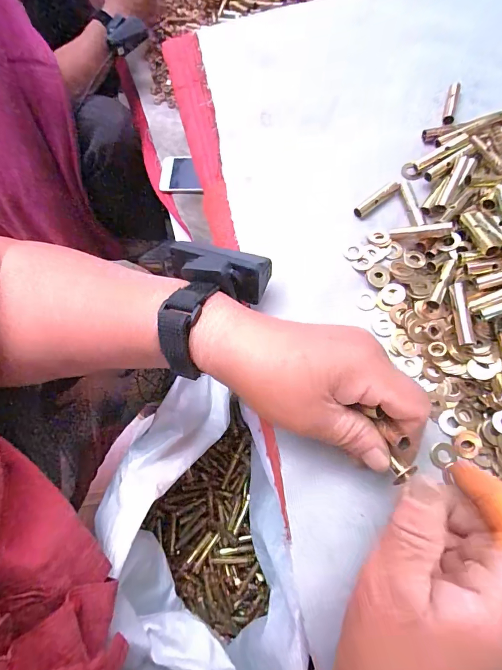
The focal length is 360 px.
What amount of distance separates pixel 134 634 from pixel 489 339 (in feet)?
1.148

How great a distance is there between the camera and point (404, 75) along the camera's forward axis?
33.6 cm

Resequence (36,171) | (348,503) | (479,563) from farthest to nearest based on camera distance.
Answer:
(36,171) > (348,503) > (479,563)

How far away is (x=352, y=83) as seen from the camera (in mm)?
343

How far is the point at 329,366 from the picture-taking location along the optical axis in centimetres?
18.7

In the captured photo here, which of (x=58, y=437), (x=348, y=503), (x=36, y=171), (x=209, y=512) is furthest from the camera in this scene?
(x=36, y=171)

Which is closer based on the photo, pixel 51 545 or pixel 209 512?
pixel 51 545

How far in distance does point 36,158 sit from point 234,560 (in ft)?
2.437

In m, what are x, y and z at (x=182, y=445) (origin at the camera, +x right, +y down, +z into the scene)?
(-0.077, 0.124, 0.401)

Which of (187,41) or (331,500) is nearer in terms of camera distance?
(331,500)

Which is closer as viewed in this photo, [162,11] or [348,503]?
[348,503]

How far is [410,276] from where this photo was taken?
0.901 ft

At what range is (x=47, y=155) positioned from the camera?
648mm

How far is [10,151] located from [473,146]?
0.721 m

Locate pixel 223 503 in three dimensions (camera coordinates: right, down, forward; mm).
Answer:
(-40, 243, 515)

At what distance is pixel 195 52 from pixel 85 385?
0.346 m

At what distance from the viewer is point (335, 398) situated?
194 mm

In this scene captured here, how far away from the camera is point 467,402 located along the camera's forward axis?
0.246m

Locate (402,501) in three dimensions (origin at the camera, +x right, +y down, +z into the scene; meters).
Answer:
(0.073, 0.080, 0.173)

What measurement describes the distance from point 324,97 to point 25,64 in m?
0.470

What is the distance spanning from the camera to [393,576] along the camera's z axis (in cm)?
15.8

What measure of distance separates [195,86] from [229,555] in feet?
1.843

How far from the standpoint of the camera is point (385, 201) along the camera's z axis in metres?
0.301
